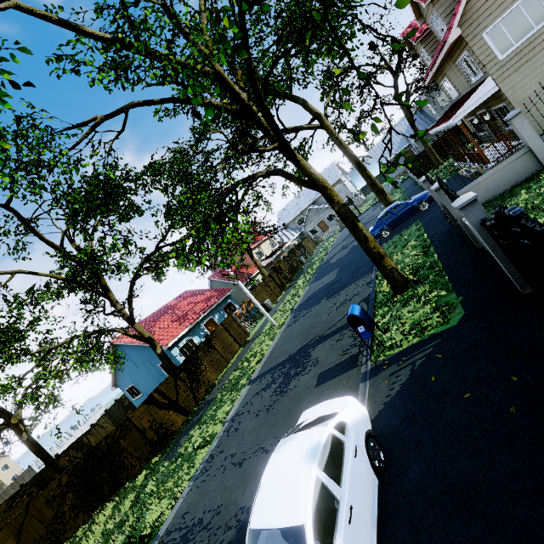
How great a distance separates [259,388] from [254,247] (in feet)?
89.6

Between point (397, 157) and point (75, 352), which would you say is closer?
point (397, 157)

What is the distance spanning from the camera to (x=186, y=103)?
387 inches

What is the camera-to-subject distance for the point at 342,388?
7.85 metres

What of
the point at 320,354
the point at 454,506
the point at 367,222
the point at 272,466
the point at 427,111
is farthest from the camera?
the point at 427,111

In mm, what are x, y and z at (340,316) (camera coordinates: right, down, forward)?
(3150, 2055, 12523)

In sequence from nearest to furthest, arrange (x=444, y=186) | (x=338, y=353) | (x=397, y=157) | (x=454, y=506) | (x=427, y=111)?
(x=397, y=157)
(x=454, y=506)
(x=444, y=186)
(x=338, y=353)
(x=427, y=111)

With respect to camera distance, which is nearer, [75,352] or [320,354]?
[320,354]

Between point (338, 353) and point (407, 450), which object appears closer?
point (407, 450)

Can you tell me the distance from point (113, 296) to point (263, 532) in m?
15.8

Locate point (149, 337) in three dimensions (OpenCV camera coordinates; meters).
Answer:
(-7.71, 4.08, 17.08)

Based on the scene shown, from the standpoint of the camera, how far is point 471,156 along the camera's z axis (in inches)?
609

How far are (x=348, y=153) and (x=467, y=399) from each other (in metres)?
22.9

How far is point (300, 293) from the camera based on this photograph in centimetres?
2288

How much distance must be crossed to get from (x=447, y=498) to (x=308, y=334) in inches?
378

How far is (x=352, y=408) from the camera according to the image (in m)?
5.34

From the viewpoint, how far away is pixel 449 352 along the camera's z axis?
19.8 ft

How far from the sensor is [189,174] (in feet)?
71.9

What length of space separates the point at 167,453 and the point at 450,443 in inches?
523

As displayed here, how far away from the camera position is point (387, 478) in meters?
4.72

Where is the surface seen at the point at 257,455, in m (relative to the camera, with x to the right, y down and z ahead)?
(-0.41, 5.37, 7.97)

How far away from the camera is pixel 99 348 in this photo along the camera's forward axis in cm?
1355

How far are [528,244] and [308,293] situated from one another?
692 inches
